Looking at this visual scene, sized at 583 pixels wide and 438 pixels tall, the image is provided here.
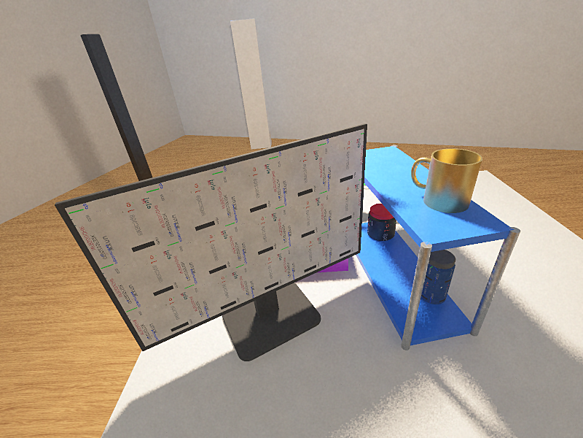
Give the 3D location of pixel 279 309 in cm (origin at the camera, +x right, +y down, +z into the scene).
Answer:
(-3.1, 23.5, 76.6)

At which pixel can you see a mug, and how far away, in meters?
[449, 179], 0.544 meters

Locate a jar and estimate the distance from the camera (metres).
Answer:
(438,277), 0.673 metres

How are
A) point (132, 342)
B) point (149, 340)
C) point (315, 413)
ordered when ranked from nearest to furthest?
point (315, 413), point (149, 340), point (132, 342)

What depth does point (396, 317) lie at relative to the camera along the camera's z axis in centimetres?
70.6

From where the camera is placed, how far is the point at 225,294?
0.643 m

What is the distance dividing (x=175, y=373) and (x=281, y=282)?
0.308 metres

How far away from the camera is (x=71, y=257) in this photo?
2.168 meters

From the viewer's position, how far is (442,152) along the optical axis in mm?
596

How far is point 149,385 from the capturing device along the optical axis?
0.633 metres

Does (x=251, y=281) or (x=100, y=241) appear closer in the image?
(x=100, y=241)

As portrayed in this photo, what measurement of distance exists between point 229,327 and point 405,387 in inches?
16.28

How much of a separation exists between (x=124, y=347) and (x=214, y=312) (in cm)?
115.7

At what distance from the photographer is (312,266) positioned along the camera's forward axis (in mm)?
740

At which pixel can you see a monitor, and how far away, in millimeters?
(227, 240), 582 millimeters

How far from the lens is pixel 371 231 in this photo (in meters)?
0.953

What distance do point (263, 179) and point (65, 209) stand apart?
0.312m

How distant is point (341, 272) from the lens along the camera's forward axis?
0.873m

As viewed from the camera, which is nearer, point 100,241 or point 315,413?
point 100,241

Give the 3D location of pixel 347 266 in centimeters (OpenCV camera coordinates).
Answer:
(16.7, 13.9, 86.8)
